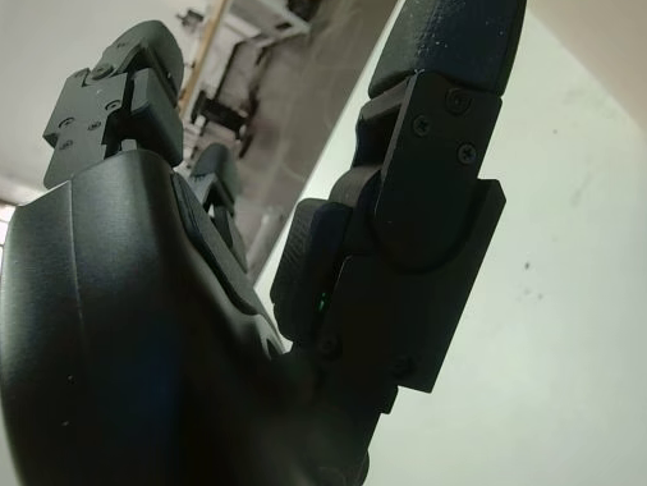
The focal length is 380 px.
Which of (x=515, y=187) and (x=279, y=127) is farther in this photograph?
(x=279, y=127)

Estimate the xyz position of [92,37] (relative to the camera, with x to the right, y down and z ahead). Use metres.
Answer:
(-2.072, -1.846, 3.283)

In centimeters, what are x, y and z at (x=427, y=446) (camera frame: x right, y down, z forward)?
(8.5, 16.7, 31.5)

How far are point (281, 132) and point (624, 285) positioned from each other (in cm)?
270.5

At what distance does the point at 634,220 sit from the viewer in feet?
0.816

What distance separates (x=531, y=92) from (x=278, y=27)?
3.147 meters

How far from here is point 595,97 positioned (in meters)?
0.299

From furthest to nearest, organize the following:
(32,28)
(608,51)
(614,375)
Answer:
(32,28) > (614,375) > (608,51)

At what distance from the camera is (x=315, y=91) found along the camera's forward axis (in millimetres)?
2490

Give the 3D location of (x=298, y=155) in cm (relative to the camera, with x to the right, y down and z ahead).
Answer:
(-15.9, -54.9, 239.1)

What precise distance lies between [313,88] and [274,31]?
0.975 m

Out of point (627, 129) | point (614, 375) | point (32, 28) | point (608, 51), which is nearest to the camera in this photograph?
point (608, 51)

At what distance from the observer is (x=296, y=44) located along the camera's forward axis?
3.104 metres

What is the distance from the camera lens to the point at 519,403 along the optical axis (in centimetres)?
26.7

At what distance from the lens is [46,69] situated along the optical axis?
3.321 meters

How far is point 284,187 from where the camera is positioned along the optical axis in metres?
2.417

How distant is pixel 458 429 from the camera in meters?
0.298

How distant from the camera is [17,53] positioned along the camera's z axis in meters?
3.231

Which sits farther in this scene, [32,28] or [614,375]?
[32,28]

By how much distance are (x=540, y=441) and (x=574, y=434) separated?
0.87 inches

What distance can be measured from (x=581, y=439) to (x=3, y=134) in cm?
476.0

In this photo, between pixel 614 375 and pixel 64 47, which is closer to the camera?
pixel 614 375

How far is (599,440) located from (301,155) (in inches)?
88.44
